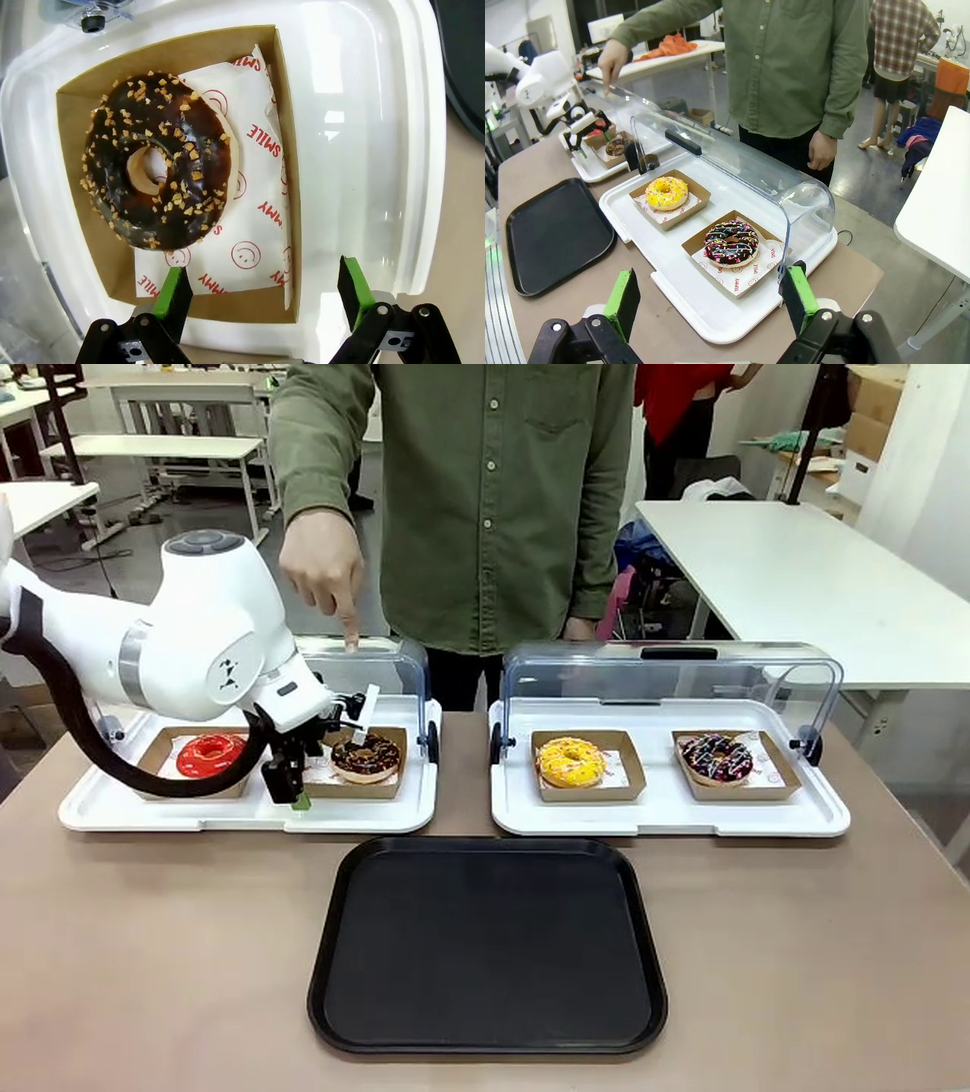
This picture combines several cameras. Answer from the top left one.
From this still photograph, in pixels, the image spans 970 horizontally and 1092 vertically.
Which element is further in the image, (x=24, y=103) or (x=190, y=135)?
(x=24, y=103)

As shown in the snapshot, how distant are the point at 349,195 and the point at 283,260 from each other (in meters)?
0.05

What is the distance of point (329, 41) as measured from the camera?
115 millimetres

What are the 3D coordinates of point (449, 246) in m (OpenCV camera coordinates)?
(0.129, 0.038, 0.134)

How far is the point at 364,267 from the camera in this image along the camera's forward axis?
0.478 ft

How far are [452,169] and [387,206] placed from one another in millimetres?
47

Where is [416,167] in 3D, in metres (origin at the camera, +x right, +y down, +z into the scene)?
(0.081, -0.009, 0.110)

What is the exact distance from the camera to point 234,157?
126 millimetres

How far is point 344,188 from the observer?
0.447 feet

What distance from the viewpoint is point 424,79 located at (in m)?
0.10

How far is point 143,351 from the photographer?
0.285 feet

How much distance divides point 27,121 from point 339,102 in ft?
0.79

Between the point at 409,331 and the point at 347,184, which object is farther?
the point at 347,184

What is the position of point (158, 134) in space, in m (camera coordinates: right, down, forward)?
(-0.037, -0.023, 0.115)

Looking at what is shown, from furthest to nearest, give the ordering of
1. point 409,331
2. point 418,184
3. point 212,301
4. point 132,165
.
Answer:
point 212,301 > point 132,165 > point 418,184 > point 409,331

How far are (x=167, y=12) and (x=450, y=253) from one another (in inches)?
8.55

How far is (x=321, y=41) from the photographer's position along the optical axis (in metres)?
0.12

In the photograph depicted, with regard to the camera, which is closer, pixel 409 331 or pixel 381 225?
pixel 409 331

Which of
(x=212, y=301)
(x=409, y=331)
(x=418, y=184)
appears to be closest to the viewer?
(x=409, y=331)

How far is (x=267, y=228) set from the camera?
0.15 meters

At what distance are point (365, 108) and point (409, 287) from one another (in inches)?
3.83

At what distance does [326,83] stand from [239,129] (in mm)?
49

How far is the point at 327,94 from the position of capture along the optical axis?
12.5cm
